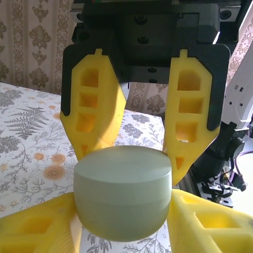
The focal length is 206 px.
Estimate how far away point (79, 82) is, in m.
0.109
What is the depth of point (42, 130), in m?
0.499
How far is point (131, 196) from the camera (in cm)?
6.6
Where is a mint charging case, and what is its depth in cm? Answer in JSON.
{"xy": [123, 197], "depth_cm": 6.6}
